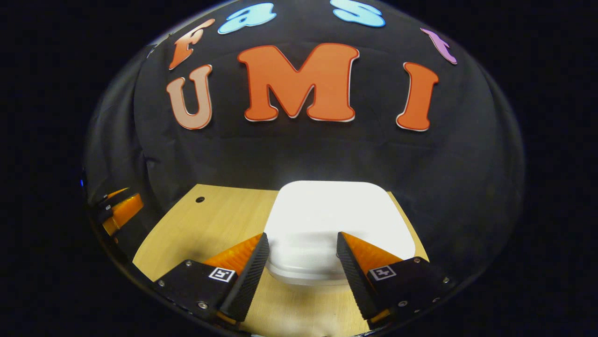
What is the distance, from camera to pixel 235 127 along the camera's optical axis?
1.563 feet

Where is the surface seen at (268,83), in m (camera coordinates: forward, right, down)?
(0.357, -0.093, -0.298)

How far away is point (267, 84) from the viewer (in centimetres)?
36.0

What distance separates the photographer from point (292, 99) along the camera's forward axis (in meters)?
0.391

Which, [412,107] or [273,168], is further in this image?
[273,168]

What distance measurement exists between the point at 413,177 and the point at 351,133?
15.99 inches

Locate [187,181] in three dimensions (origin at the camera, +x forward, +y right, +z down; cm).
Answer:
(68.2, -64.7, 5.2)

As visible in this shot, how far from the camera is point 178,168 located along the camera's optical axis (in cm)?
61.5

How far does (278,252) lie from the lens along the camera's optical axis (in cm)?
15.2

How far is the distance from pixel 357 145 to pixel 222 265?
1.678 ft

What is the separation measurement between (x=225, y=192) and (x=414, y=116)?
89.7 centimetres

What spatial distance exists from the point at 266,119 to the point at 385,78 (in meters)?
0.409

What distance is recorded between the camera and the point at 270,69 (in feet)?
1.064

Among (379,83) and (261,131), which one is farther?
(261,131)

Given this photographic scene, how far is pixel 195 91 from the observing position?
368 millimetres

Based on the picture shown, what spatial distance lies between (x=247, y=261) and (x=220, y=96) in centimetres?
52.8

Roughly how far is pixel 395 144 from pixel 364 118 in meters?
0.172

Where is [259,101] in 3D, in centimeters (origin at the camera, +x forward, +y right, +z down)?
(40.2, -12.7, -25.0)

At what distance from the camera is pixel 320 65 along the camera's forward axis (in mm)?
307

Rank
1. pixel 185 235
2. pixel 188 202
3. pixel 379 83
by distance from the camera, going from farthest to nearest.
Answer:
pixel 188 202, pixel 185 235, pixel 379 83

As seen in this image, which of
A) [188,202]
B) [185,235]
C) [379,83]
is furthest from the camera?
[188,202]

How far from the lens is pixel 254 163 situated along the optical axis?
592mm

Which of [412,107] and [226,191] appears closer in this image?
[412,107]
